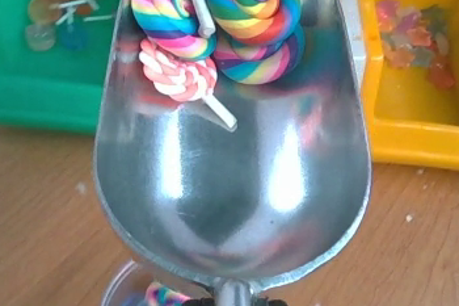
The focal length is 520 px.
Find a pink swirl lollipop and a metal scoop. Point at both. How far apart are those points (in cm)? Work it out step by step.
Pink swirl lollipop: pixel (186, 80), depth ≈ 13.2 cm
Metal scoop: pixel (239, 210), depth ≈ 12.0 cm
Difference in the image plane ≈ 3.4 cm
Depth difference = 13.2 - 12.0 = 1.2 cm
Total distance = √(difference in the image plane² + depth difference²) = √(3.4² + 1.2²) = 3.6 cm
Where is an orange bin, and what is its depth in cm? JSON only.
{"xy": [451, 129], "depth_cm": 33.1}
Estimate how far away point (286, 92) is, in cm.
13.6
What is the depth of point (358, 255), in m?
0.323
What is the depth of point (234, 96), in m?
0.138
